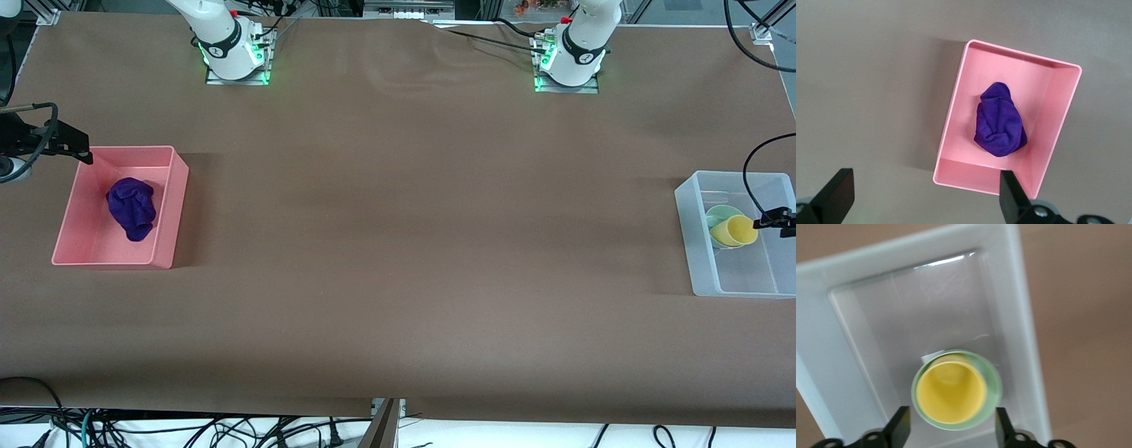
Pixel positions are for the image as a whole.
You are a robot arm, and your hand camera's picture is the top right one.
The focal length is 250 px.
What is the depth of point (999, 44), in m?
0.58
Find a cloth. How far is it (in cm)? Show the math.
Pixel: (998, 129)
Edge pixels: (982, 93), (1008, 154)
Size in pixels = √((1008 − 982)² + (154 − 93)²) = 66 px
Actual size ≈ 15.2 cm
Depth = focal length × actual size / size in pixels = 250 × 15.2 / 66 = 57.6 cm
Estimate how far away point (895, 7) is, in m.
0.55
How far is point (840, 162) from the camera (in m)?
0.63
